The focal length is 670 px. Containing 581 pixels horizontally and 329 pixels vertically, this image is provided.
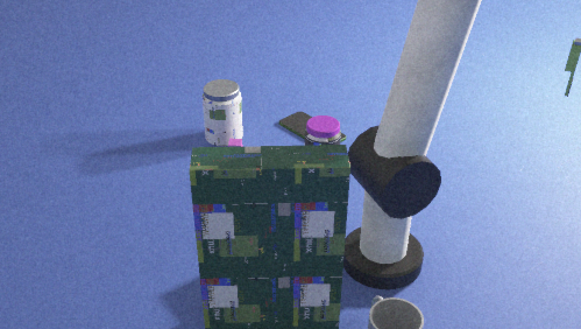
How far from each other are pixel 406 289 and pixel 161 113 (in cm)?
75.2

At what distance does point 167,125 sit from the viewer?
4.993ft

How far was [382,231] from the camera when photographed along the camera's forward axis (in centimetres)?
106.4

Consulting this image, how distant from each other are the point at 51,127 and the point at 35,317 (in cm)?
59.2

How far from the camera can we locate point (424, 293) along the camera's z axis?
1.096 m

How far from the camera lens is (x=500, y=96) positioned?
163.8cm

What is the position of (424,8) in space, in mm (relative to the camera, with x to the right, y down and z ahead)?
(176, -204, 897)

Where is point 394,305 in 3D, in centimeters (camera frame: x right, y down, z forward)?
(14.5, 19.7, 93.9)

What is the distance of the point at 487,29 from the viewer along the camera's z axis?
6.429 ft

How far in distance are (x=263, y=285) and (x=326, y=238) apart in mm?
123

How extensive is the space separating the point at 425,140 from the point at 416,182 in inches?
2.50

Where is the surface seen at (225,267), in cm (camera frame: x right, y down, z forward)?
(-9.2, 14.5, 93.3)

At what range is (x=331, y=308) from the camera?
98.8 cm

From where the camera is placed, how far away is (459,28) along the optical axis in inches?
35.19

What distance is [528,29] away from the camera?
1.959 metres

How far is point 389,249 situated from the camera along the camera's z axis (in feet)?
3.555
